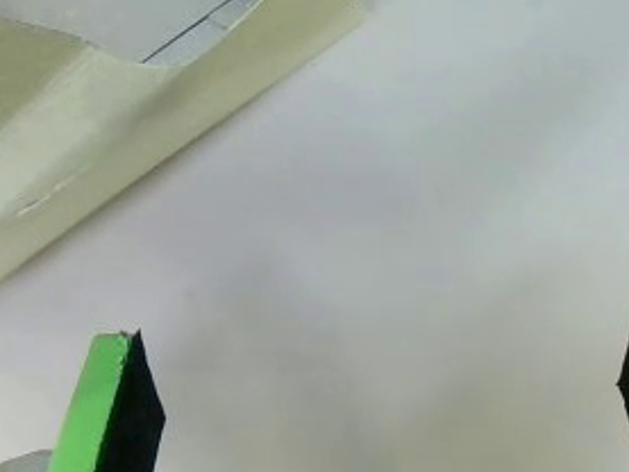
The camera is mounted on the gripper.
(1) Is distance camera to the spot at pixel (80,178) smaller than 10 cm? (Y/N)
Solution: N
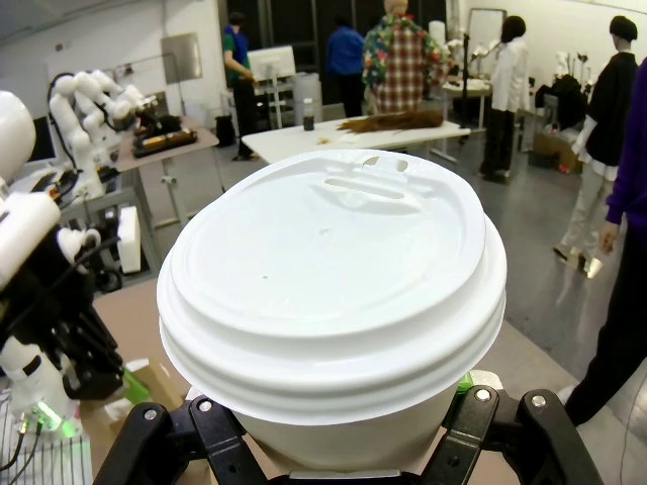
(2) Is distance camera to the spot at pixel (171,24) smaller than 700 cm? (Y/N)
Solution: Y
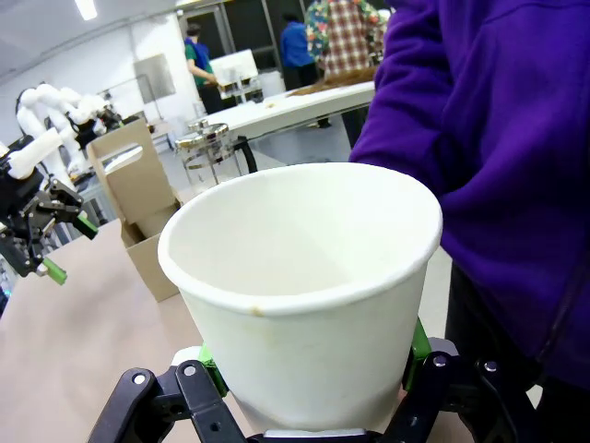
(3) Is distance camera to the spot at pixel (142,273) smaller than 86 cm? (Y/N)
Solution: Y
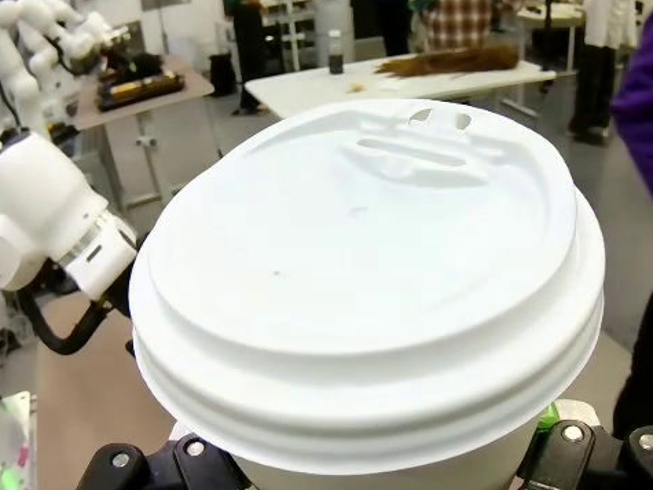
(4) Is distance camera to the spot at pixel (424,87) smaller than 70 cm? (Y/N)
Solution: N
